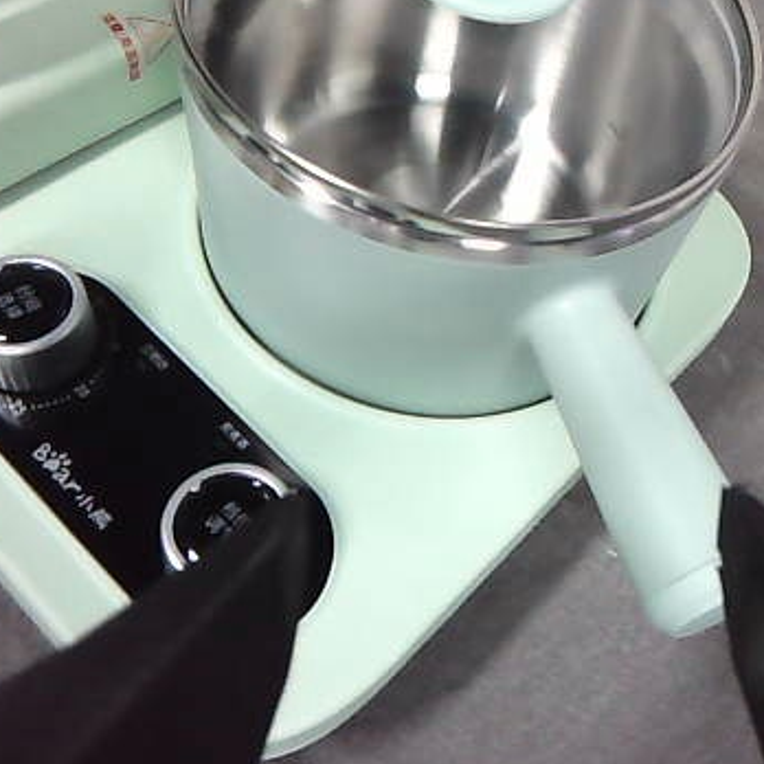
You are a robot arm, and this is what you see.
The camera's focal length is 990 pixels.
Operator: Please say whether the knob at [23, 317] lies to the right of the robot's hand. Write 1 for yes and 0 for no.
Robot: 0
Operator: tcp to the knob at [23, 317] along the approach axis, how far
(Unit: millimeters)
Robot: The approach depth from the fingertips to the knob at [23, 317] is about 139 mm.
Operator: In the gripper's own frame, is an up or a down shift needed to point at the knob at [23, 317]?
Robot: To aim directly at the knob at [23, 317], the end effector must shift, in its own frame, down.
